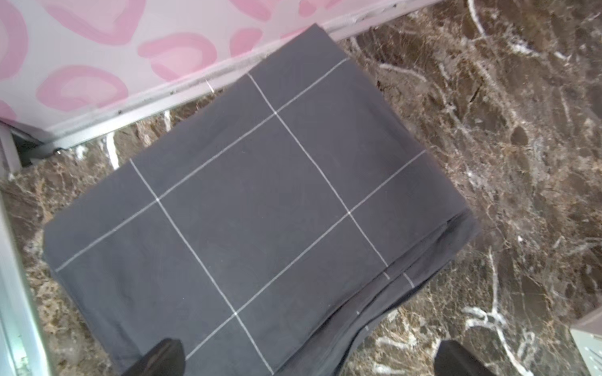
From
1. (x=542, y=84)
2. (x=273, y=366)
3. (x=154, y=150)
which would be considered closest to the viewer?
(x=273, y=366)

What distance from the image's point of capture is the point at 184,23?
218 millimetres

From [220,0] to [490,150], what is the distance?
0.243 metres

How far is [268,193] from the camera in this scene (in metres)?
0.190

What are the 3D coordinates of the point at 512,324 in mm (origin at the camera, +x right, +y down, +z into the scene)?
(159, 96, 191)

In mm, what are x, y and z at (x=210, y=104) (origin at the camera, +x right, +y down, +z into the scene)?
(-65, -56, 200)

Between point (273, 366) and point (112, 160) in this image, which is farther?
point (112, 160)

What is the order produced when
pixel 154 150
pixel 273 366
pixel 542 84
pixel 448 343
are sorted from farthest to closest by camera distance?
pixel 542 84, pixel 154 150, pixel 273 366, pixel 448 343

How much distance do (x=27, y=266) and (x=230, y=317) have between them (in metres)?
0.140

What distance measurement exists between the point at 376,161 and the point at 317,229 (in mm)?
64

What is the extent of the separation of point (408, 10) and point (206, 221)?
0.796 ft

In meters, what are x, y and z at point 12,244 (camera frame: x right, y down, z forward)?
(-0.192, 0.036, 0.184)

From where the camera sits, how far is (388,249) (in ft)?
0.608

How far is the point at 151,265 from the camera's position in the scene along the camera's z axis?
0.173 meters

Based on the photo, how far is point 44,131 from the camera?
0.241 meters

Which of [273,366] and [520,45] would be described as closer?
[273,366]

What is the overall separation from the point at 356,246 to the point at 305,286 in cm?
4.4

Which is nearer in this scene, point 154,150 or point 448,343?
point 448,343

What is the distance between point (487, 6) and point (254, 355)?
0.334 m

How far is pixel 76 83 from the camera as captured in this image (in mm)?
219

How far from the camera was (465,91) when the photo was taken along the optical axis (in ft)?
0.752

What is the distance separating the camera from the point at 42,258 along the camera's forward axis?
18.4cm

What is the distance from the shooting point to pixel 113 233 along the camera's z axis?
6.86 inches
